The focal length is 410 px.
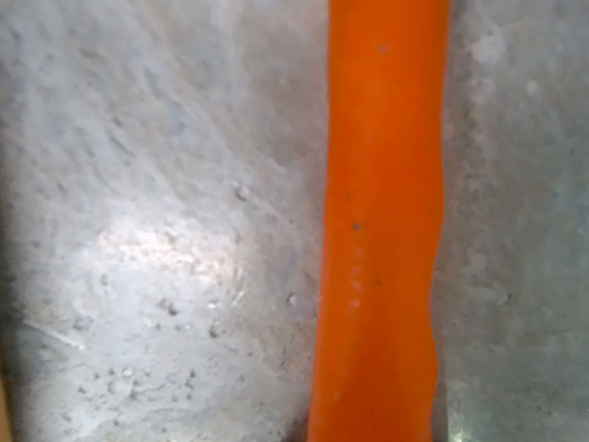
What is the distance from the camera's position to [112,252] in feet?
0.26

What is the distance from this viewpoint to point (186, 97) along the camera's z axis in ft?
0.22

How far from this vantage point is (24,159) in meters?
0.07

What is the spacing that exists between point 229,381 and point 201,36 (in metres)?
0.06

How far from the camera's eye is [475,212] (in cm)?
6.8

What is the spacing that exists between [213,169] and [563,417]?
0.09 metres

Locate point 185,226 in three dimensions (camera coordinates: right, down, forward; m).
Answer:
(-0.018, 0.001, 0.075)

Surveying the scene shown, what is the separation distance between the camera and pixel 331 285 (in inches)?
2.62

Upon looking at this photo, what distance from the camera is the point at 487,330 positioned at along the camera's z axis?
75mm

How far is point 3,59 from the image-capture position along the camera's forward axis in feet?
0.22

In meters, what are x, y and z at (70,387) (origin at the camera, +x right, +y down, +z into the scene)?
(-0.045, 0.032, 0.091)

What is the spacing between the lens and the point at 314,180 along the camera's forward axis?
0.07 m

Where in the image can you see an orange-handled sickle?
(380, 191)

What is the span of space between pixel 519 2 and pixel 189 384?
0.285 ft

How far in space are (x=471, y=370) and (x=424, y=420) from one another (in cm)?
1.5
